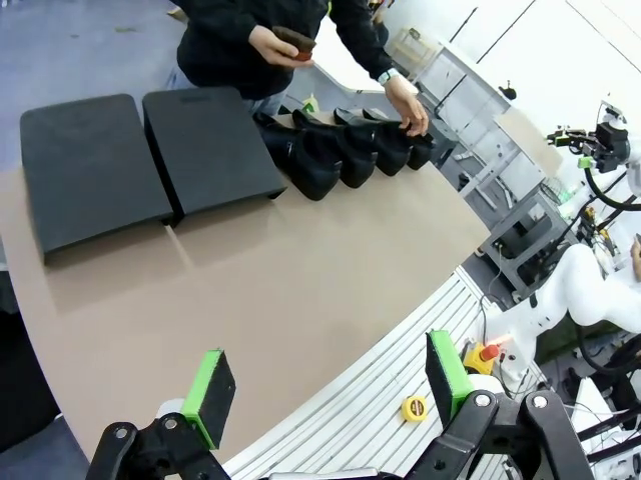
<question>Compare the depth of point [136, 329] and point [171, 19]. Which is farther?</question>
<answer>point [171, 19]</answer>
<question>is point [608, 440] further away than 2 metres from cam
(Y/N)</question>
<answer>N</answer>
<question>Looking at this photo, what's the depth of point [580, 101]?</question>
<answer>2.62 metres</answer>
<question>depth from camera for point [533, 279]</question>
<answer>2.52 metres</answer>
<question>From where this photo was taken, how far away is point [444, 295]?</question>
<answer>1.03 metres</answer>
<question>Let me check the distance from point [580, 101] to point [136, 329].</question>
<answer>3.76 metres</answer>
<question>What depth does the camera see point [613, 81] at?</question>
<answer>2.31 metres</answer>
